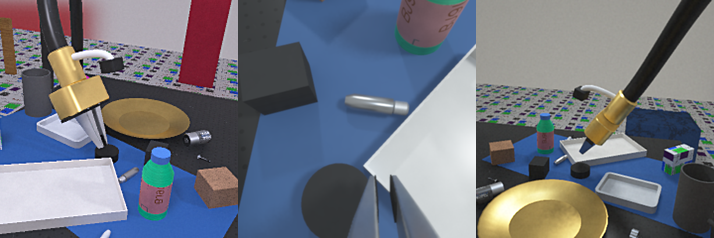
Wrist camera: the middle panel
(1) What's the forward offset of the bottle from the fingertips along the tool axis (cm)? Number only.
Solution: 4.8
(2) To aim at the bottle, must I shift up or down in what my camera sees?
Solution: up
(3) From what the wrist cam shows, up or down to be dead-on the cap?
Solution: down
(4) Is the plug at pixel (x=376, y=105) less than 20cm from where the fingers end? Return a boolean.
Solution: true
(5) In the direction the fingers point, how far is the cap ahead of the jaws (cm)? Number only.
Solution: 1.7
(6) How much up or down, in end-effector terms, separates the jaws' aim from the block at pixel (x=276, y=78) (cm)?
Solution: up by 5.8
